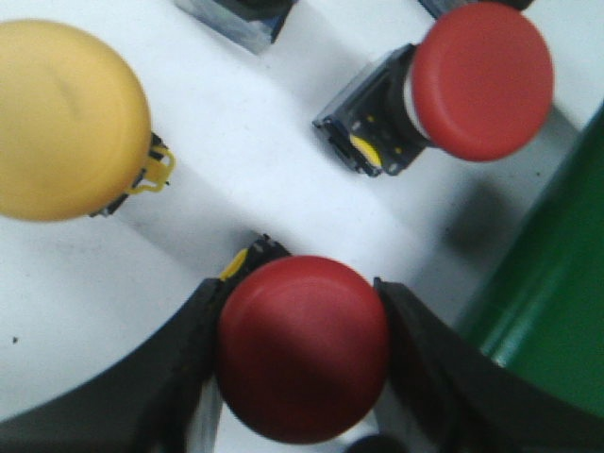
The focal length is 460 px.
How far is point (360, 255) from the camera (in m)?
0.187
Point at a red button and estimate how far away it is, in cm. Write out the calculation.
Location: (302, 346)
Opposite edges: (216, 350), (389, 350)
Size in the image = 389 - 216 = 173 px
Real size: about 3.8 cm
Depth = focal length * real size / size in the image = 460 * 3.8 / 173 = 10.1 cm
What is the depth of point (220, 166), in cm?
16.9
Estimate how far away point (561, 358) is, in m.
0.128
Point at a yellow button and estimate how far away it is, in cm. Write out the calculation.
Location: (62, 117)
Opposite edges: (88, 33), (88, 215)
Size in the image = 215 - 33 = 182 px
Real size: about 3.5 cm
Depth = focal length * real size / size in the image = 460 * 3.5 / 182 = 8.8 cm
